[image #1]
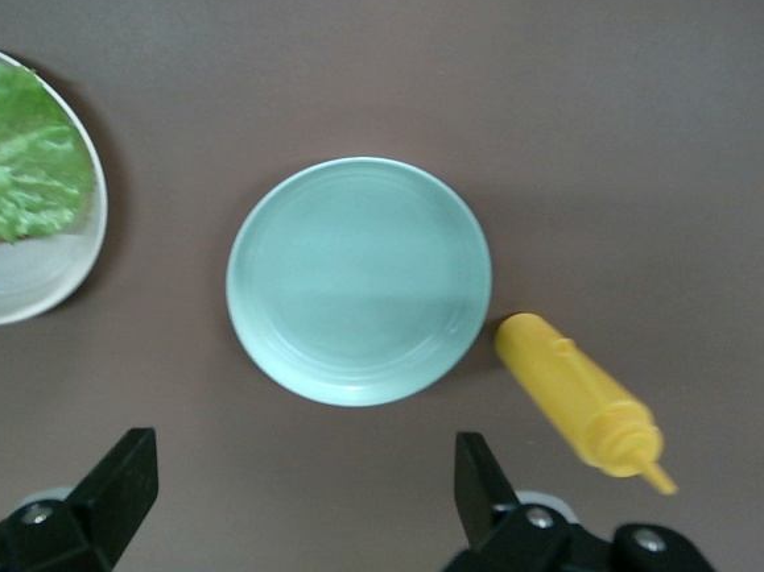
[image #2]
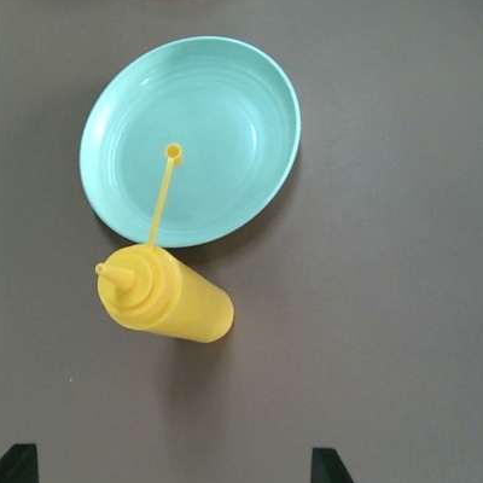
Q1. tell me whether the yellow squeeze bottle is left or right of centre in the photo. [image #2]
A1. left

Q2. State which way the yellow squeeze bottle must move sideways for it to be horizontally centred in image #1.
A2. left

